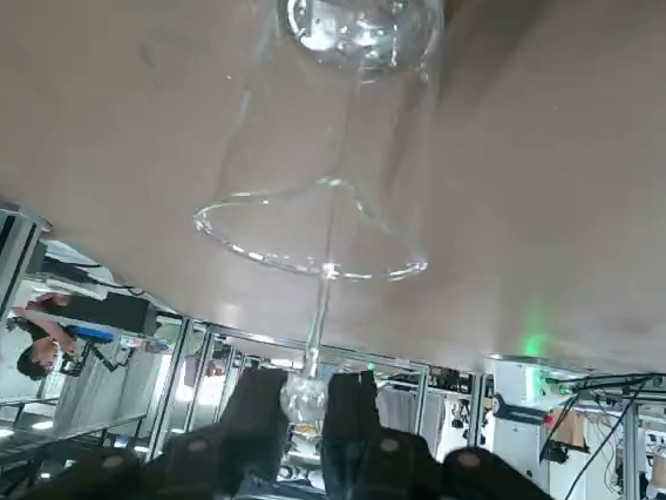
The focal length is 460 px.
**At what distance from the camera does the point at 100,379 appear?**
I'd say 5.358 m.

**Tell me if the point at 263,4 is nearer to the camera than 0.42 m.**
yes

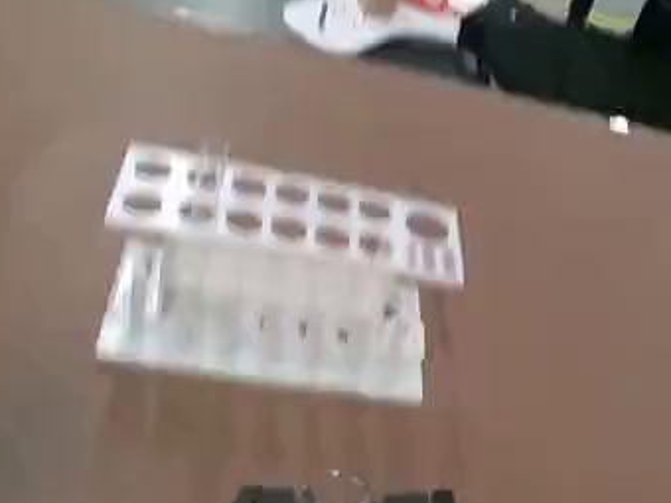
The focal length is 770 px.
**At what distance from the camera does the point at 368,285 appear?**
I'd say 0.503 m.

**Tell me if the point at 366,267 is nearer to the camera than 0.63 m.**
yes

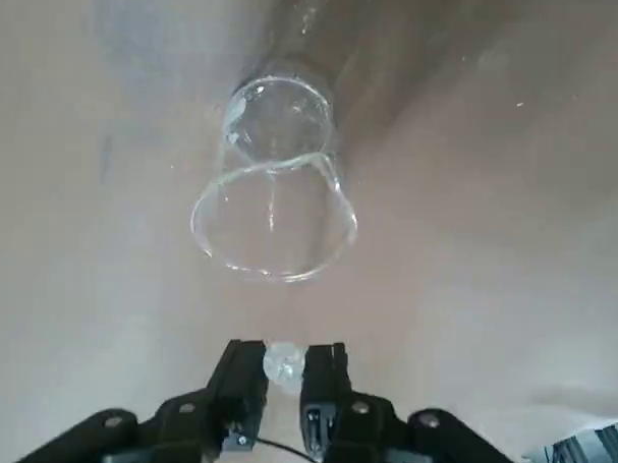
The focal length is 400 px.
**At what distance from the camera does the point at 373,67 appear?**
I'd say 0.228 m.

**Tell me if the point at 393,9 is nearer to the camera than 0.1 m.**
no

